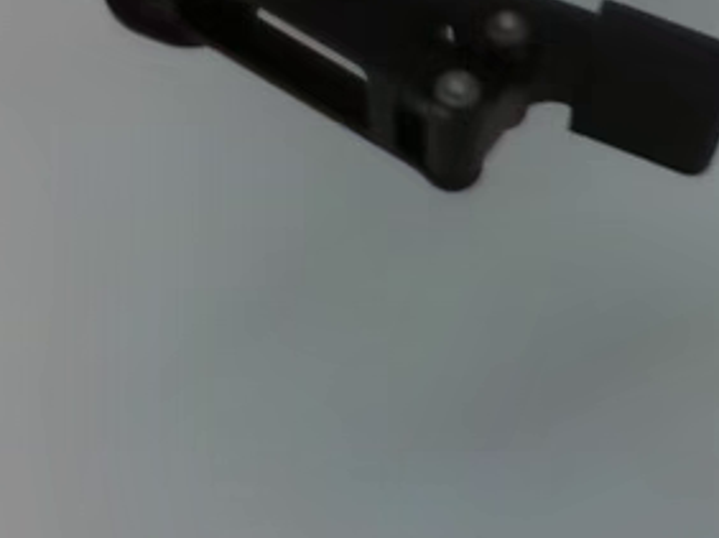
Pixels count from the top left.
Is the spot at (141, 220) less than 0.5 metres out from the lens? yes
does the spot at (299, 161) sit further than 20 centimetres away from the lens yes
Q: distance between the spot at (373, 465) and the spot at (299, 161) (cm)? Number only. 6.3
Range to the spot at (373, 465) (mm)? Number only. 260
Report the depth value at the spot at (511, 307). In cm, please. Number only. 26.8
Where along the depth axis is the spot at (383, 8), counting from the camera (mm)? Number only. 155
